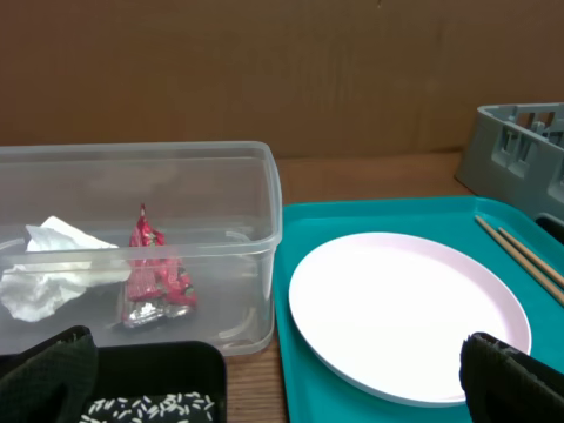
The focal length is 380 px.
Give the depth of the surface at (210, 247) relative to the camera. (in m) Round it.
0.23

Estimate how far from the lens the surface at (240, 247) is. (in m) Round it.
0.23

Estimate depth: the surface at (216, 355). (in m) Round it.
0.24

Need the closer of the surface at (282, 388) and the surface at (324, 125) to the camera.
surface at (282, 388)

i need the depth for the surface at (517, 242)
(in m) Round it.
0.41

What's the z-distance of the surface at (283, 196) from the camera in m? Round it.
0.51

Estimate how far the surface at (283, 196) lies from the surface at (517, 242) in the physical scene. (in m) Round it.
0.28

